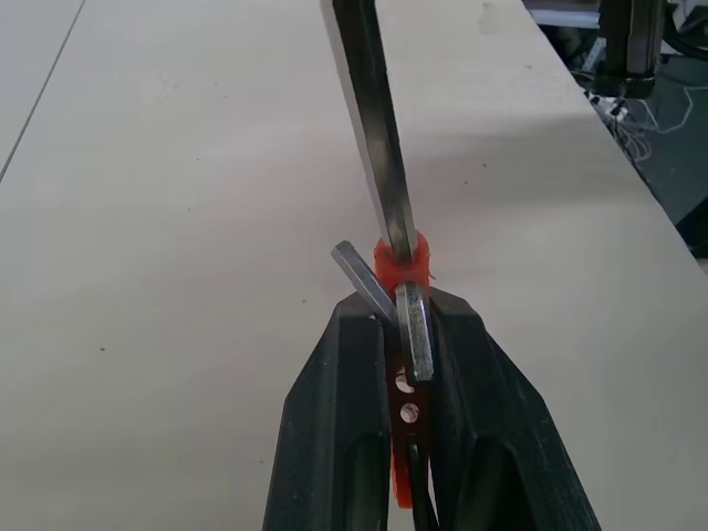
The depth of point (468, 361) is 7 cm.
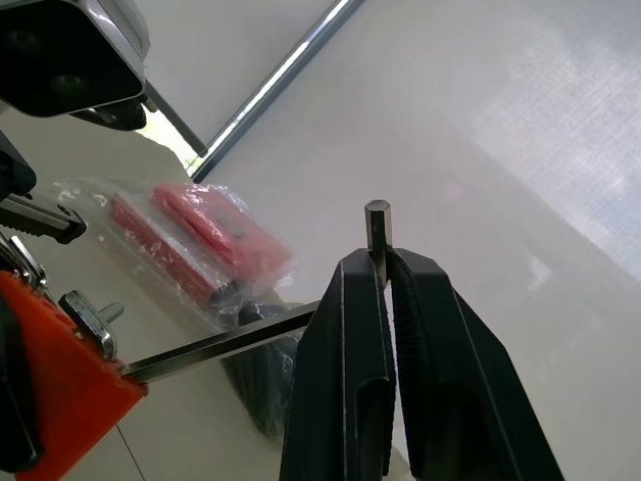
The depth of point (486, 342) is 7 cm.
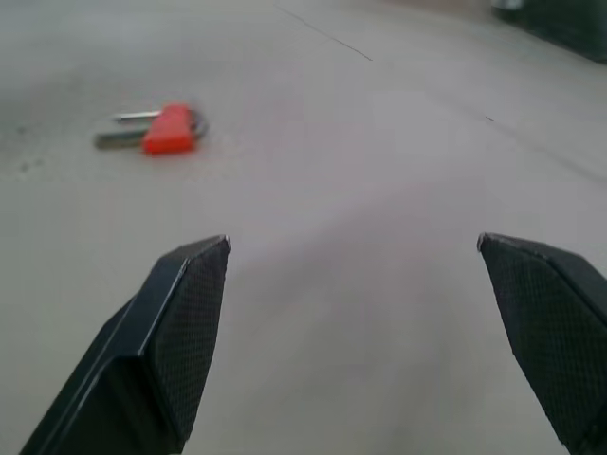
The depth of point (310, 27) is 36 cm.
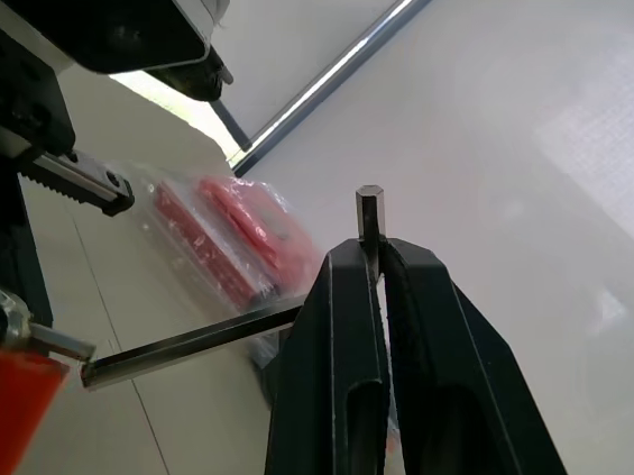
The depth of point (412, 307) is 7 cm.
